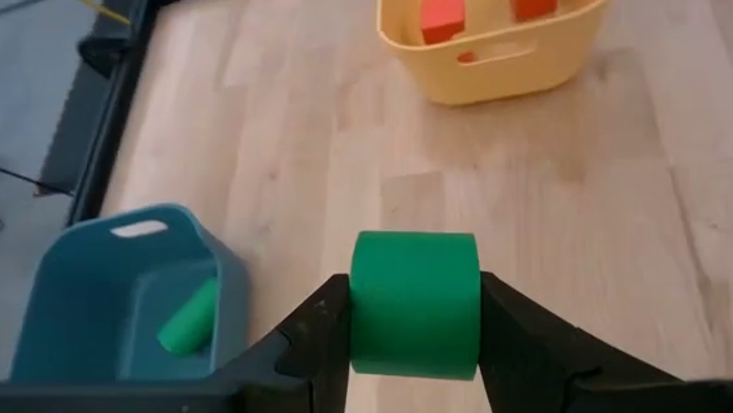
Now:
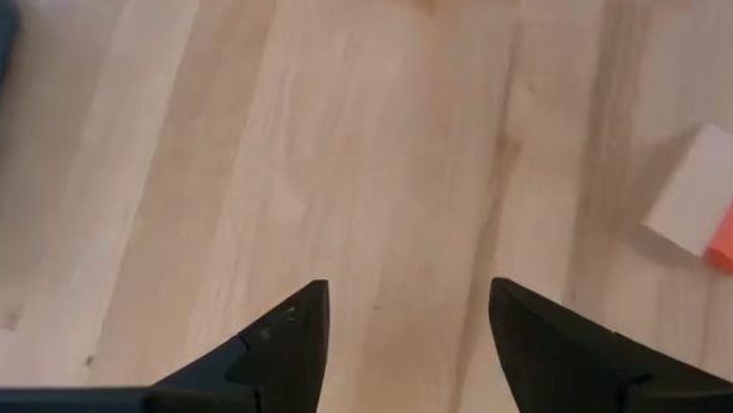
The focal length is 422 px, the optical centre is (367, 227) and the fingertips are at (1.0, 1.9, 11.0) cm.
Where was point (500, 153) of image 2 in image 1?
[709, 296]
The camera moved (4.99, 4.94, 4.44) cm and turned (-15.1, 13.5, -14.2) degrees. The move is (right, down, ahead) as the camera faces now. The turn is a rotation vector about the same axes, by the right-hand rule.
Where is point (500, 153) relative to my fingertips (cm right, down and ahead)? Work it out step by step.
Match in image 1: (709, 296)
Lens distortion: small
With the camera's turn undone = (709, 296) rotated by (15.1, -13.5, 14.2) degrees = (553, 241)
Disparity in y = 241 - 153 = 88 px
Pixels from centre = 241 - 227 = 14 px
Depth = (focal length * move down - pixels from centre * move ahead) / disparity = (422 * 4.94 - 14 * 4.44) / 88 = (2084.68 - 62.16) / 88 = 2022.52 / 88 = 23.0 cm
Right of the camera = (x - centre x) * depth / focal length = (500 - 367) * 23.0 / 422 = 7.2 cm
Down from the camera = (y - centre y) * depth / focal length = (153 - 227) * 23.0 / 422 = -4.0 cm
From the fingertips = (right, down, depth) - fingertips = (7.2, -4.0, 23.0) - (1.0, 1.9, 11.0) = (6.2, -5.9, 12.0) cm
Would closing now pinch that exact spot? no
